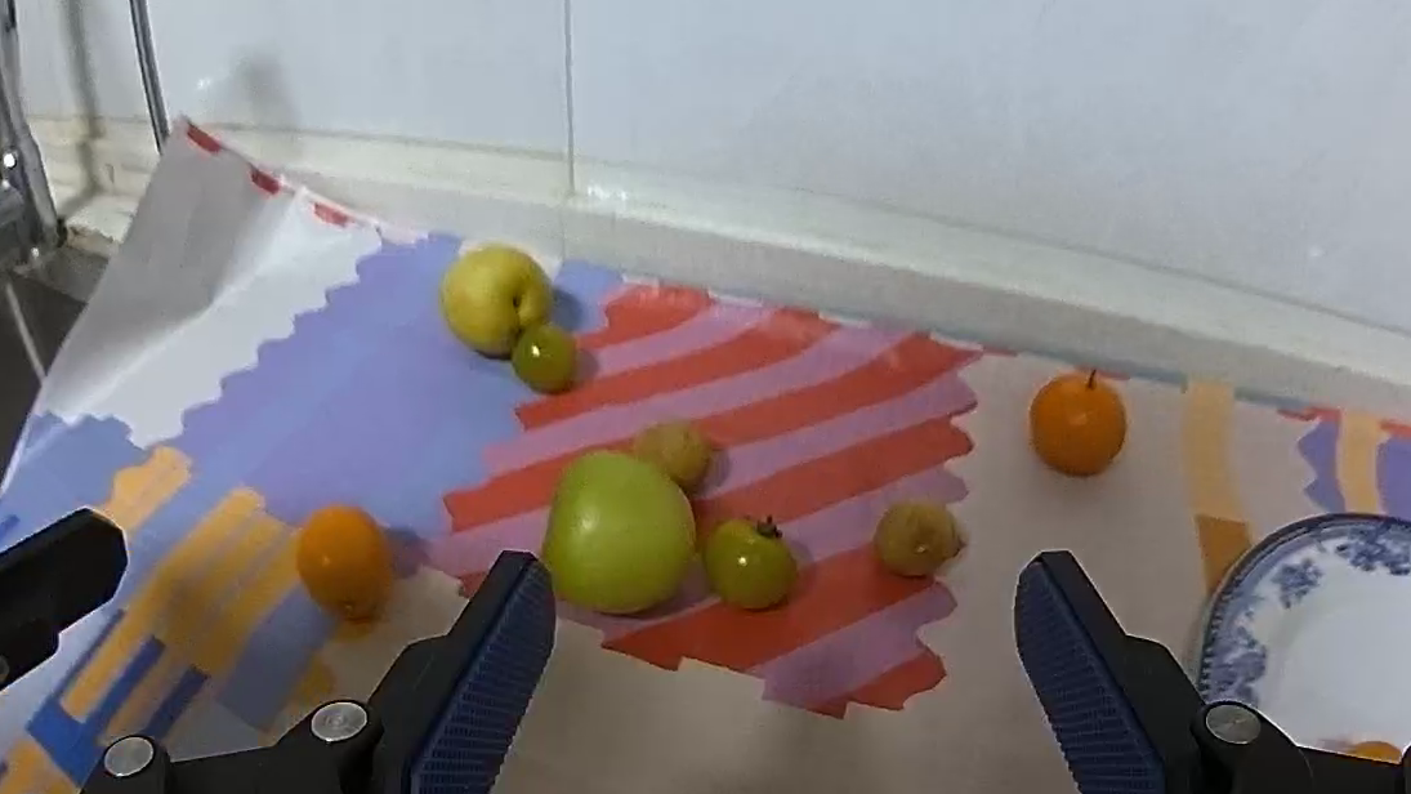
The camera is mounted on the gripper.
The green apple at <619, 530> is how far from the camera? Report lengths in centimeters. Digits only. 21.6
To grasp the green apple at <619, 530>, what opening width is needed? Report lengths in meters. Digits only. 0.043
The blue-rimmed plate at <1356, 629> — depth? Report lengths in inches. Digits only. 9.0
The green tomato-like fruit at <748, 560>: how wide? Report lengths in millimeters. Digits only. 26
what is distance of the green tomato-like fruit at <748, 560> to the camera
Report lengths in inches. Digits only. 9.1
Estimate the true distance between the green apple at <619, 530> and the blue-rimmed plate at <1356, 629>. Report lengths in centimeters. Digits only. 26.8
